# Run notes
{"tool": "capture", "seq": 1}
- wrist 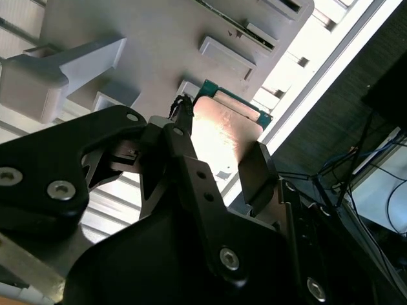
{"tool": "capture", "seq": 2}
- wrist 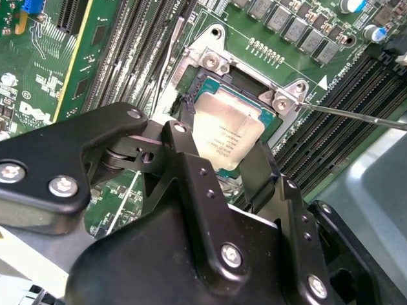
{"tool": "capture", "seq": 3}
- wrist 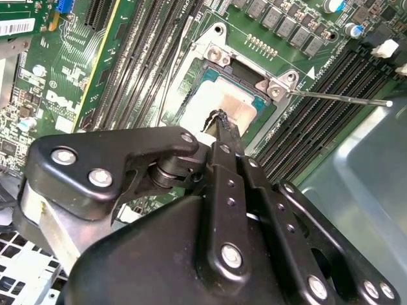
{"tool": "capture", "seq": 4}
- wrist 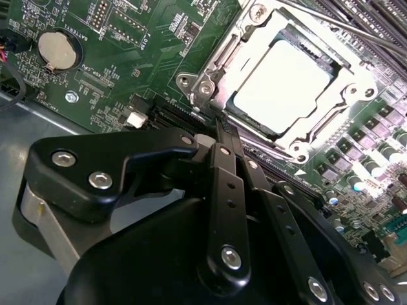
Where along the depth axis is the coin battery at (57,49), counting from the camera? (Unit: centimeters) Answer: About 13.6 centimetres from the camera.
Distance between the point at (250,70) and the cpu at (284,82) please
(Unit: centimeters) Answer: Estimated: 2.0 centimetres.
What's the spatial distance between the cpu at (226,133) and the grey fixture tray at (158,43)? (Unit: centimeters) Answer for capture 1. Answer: About 15.0 centimetres.
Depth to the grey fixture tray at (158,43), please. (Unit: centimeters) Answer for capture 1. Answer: The depth is 25.0 centimetres.
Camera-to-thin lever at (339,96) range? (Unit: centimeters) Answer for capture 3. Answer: Estimated at 12.6 centimetres.
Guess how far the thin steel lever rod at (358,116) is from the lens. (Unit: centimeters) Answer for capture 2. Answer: Around 10.4 centimetres.
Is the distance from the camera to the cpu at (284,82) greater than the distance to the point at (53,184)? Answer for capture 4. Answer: yes
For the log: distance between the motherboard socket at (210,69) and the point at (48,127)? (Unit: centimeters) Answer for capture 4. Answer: 10.5 centimetres or so.
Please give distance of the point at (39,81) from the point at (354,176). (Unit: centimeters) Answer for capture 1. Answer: About 136.4 centimetres apart.
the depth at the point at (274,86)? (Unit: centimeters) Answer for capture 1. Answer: That's 27.6 centimetres.
